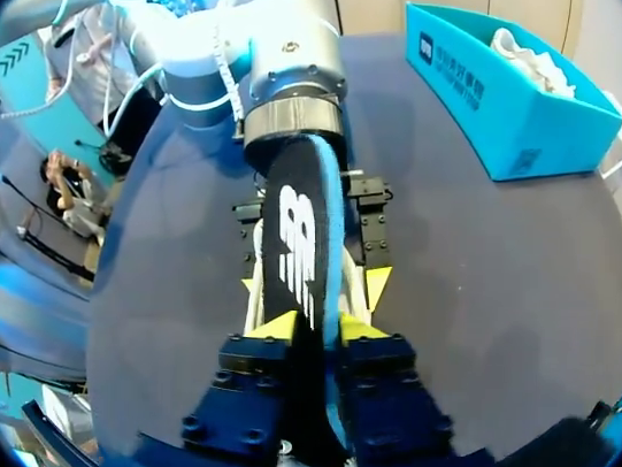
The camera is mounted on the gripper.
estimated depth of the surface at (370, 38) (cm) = 49.1
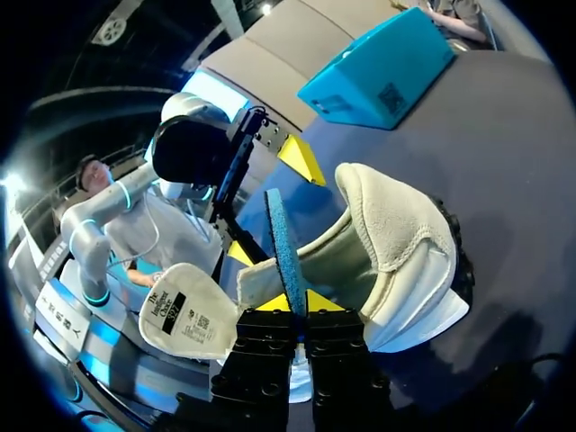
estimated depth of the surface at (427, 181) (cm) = 17.0
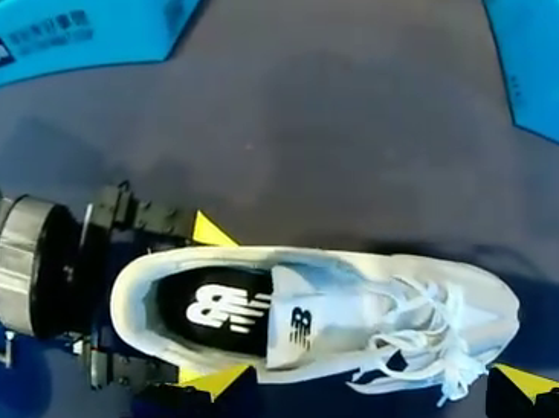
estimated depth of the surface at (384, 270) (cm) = 16.4
